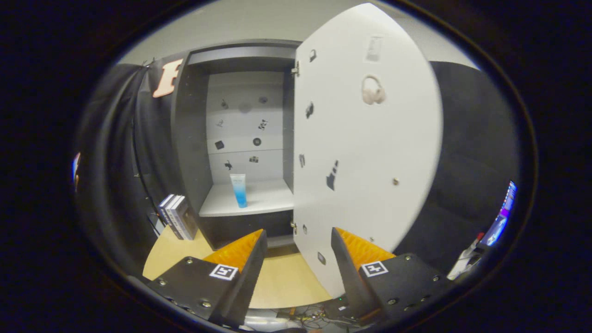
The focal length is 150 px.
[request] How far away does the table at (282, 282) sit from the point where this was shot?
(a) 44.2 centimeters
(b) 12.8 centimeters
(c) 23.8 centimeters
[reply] (a) 44.2 centimeters
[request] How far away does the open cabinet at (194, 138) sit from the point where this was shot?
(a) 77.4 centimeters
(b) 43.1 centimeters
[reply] (b) 43.1 centimeters
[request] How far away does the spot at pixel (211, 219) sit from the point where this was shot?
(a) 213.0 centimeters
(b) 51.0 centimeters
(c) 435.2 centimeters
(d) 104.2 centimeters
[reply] (b) 51.0 centimeters
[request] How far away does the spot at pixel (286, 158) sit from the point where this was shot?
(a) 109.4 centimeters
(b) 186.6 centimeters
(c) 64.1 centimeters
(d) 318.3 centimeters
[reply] (c) 64.1 centimeters
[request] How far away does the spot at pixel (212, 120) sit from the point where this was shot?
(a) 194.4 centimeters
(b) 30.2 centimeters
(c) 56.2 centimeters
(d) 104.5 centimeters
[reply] (c) 56.2 centimeters
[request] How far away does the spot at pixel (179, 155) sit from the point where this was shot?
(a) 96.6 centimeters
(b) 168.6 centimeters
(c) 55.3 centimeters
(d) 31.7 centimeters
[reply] (d) 31.7 centimeters
